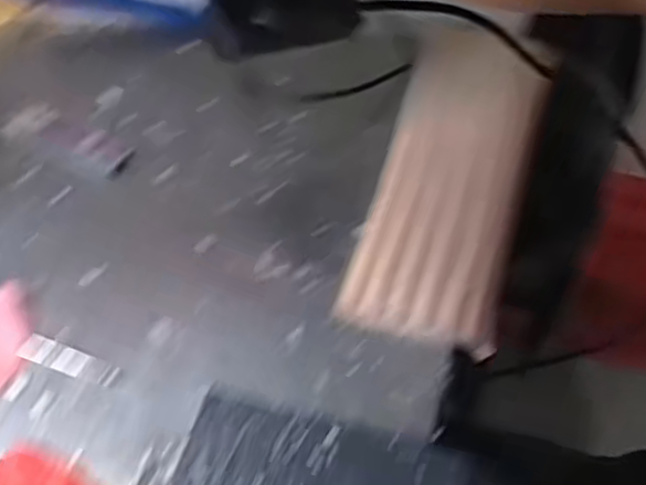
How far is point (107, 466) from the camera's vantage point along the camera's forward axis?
1.093ft

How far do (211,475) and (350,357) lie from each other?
130 millimetres

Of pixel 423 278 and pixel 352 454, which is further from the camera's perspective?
pixel 423 278

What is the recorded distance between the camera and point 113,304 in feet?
1.232

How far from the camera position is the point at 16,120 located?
17.25 inches

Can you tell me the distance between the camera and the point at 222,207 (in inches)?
16.38

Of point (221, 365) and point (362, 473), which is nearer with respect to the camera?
point (362, 473)

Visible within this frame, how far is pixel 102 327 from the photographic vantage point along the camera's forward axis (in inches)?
14.50

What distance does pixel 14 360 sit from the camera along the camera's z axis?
358mm

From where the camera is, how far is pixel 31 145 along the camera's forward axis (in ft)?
1.409

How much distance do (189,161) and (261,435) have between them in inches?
8.29

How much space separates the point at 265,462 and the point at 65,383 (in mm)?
141

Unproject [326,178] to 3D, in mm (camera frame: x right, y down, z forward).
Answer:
(2, -34, 432)

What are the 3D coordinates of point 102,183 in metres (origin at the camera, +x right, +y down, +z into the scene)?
(-0.115, -0.030, 0.418)

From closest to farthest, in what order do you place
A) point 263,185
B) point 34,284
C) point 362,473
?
point 362,473
point 34,284
point 263,185

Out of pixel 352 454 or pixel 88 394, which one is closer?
pixel 352 454

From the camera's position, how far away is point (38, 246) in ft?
1.285

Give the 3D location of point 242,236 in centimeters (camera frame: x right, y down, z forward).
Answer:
(-4.1, -0.3, 40.6)

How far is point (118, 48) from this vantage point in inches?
18.71

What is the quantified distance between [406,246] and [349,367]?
0.069 m

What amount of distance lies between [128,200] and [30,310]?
77 millimetres

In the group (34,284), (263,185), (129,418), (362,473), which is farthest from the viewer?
(263,185)
